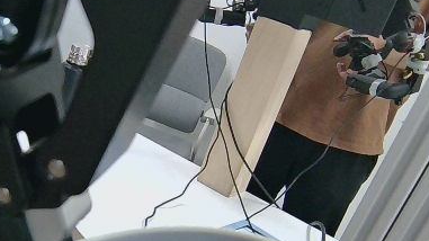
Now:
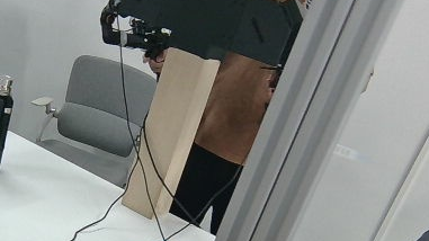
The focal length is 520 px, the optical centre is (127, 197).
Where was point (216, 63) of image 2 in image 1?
[308, 34]
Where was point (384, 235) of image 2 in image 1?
out of view
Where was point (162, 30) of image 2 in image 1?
out of view
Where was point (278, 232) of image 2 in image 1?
out of view
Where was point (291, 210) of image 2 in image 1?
out of view
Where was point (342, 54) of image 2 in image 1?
out of view
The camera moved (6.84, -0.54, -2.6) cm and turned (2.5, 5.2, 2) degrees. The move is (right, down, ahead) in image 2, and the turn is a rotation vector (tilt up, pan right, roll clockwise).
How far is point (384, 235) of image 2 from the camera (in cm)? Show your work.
In image 1: out of view, so can't triangulate
Depth ≈ 221.1 cm
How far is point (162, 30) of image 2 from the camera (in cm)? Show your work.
In image 1: out of view, so can't triangulate
Depth ≈ 119.6 cm
